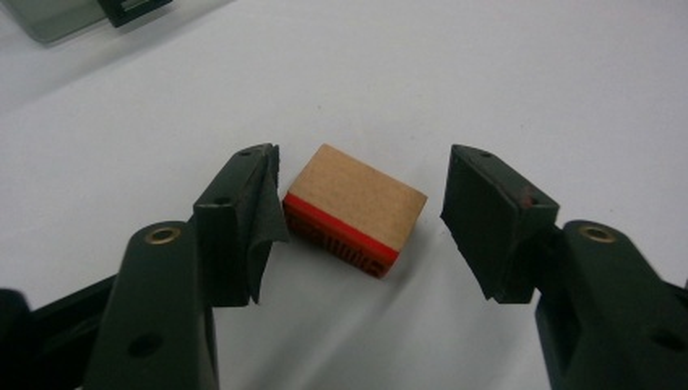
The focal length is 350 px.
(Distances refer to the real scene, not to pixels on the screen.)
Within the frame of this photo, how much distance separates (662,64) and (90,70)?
25.2 cm

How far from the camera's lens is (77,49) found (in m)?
0.135

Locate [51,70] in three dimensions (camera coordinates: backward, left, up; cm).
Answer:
(-12.8, 10.8, 4.6)

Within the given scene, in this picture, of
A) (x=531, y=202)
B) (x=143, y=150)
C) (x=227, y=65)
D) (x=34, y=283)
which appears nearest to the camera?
(x=531, y=202)

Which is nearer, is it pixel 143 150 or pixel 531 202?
pixel 531 202

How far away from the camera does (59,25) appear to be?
13.1 cm

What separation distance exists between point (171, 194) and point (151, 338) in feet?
0.233

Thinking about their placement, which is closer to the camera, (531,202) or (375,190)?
(531,202)

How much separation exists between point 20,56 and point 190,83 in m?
0.063

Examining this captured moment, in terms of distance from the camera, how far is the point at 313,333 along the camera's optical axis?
0.315ft

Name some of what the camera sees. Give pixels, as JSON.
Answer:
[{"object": "red band", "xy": [343, 231]}]

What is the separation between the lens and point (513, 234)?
70mm

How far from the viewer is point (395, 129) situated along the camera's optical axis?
0.434ft

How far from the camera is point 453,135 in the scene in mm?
134

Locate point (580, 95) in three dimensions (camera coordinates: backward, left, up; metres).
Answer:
(-0.152, -0.103, 0.044)

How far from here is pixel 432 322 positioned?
3.97 inches

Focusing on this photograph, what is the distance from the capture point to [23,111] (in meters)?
0.119

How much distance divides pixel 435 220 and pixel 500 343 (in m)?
0.040
